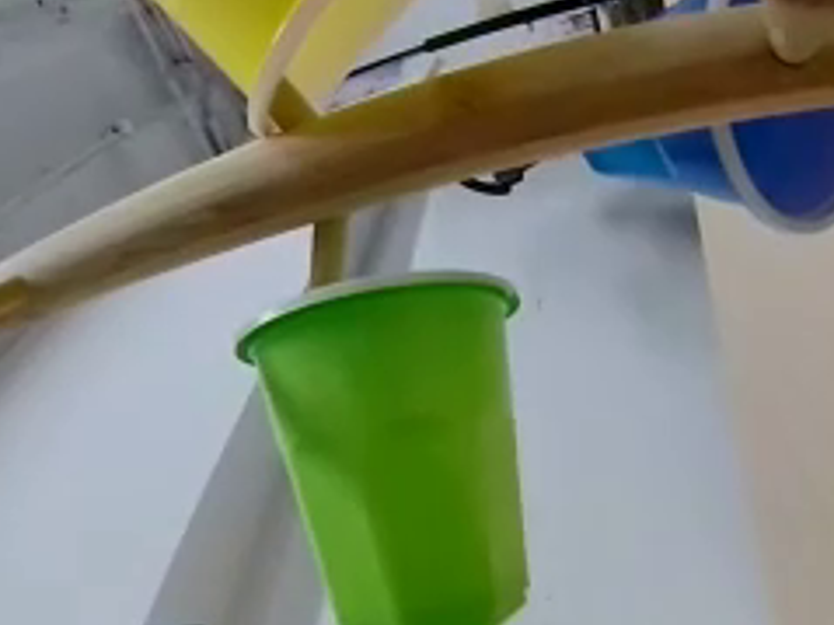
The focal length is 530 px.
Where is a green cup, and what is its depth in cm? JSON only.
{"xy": [396, 466], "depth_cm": 10.3}
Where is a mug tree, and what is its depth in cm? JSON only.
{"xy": [696, 103], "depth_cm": 8.0}
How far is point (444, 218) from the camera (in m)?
1.61
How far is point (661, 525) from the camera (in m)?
0.64
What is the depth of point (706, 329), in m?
0.86
